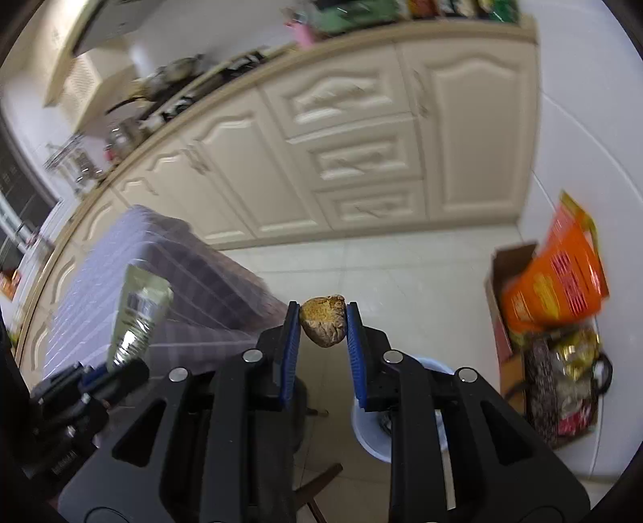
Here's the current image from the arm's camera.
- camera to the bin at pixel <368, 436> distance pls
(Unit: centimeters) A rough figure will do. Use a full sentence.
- Relative to the camera, the bin at pixel <368, 436> sits at a depth of 43 centimeters.
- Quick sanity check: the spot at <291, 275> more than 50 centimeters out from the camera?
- yes
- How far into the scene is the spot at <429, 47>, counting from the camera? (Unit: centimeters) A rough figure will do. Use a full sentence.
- Measured from the camera, the spot at <429, 47> is 42 centimeters away.
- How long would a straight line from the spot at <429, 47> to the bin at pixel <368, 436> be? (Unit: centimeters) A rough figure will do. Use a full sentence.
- In the real scene, the spot at <429, 47> and the bin at pixel <368, 436> are separated by 93 centimeters, point to point.
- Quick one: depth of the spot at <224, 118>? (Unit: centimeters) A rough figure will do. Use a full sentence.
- The distance between the lens and the spot at <224, 118> is 69 centimeters.
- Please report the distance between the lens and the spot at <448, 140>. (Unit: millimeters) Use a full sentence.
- The spot at <448, 140> is at a depth of 622 millimeters.
